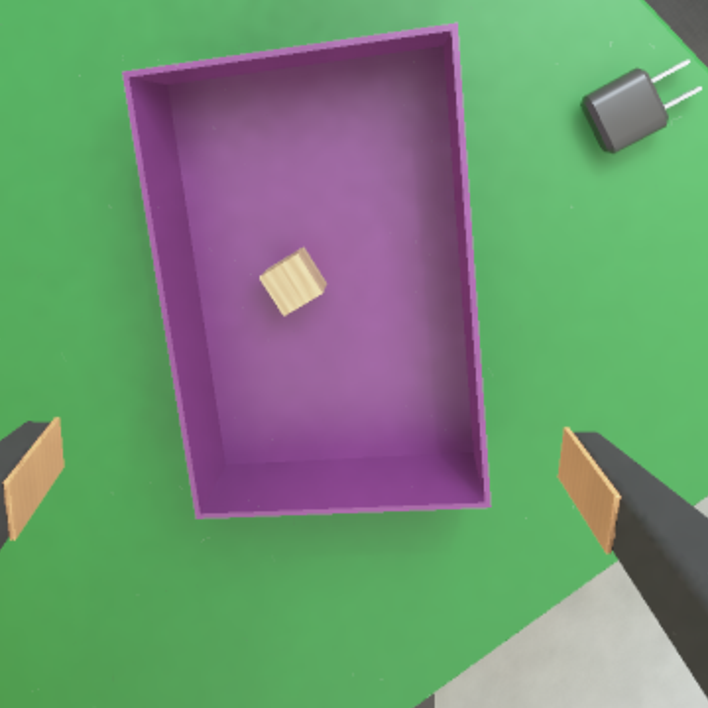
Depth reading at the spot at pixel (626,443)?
0.374 metres
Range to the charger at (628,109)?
0.311 metres
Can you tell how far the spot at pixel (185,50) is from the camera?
0.327 metres
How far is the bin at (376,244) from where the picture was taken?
0.348 metres
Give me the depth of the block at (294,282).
0.333 metres
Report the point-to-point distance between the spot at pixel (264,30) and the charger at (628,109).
0.167 metres
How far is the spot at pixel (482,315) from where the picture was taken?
0.358 metres
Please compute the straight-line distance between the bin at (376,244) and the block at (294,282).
0.046 metres
